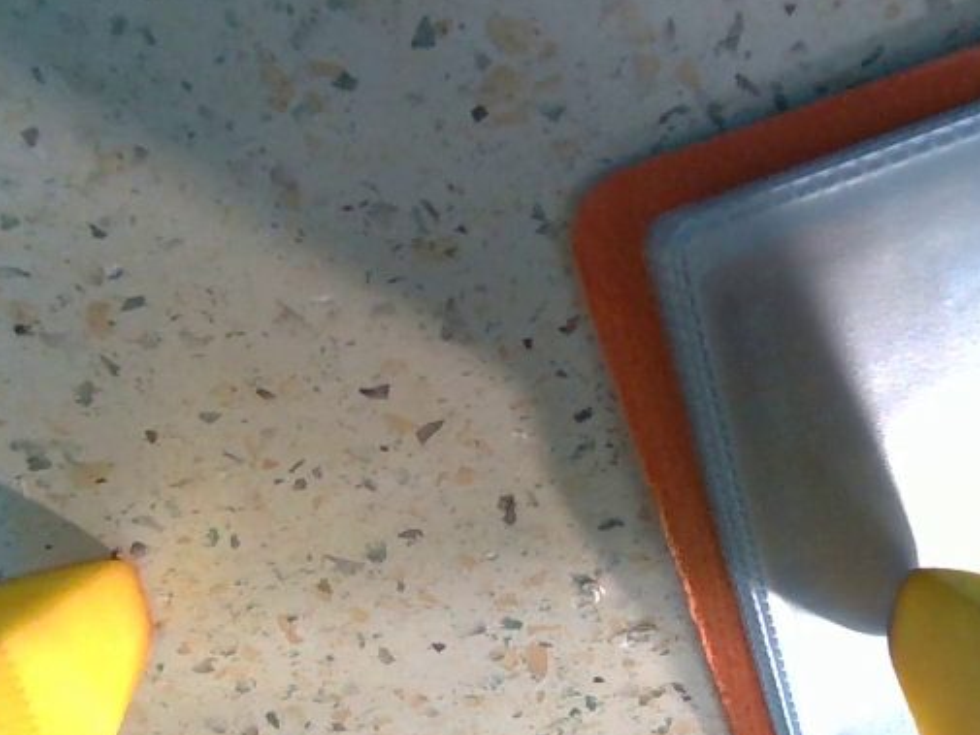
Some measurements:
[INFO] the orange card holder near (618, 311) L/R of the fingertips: right
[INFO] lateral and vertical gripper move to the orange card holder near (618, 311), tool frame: right: 1.1 centimetres, then up: 3.8 centimetres
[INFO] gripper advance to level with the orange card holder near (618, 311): 0.5 centimetres
